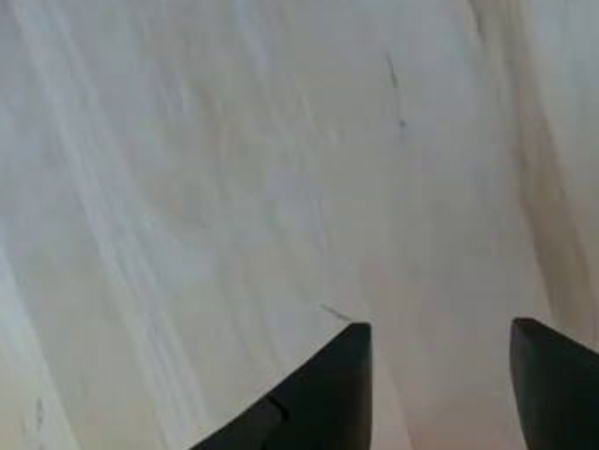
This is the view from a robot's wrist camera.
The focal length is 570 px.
* **distance camera to the spot at (134, 329):** 202 mm
* **nearest pick (the spot at (348, 366), the spot at (406, 329)):** the spot at (348, 366)
* **viewer distance to the spot at (434, 199):** 137 mm
* **sensor-to-spot at (99, 152) distance:** 191 mm
* **the spot at (359, 269) depth:** 152 mm
* **the spot at (150, 39) camera range:** 171 mm
* **the spot at (348, 366) ↔ the spot at (99, 152) distance:** 135 mm
* **line length the spot at (359, 269) to the spot at (406, 329):** 20 mm
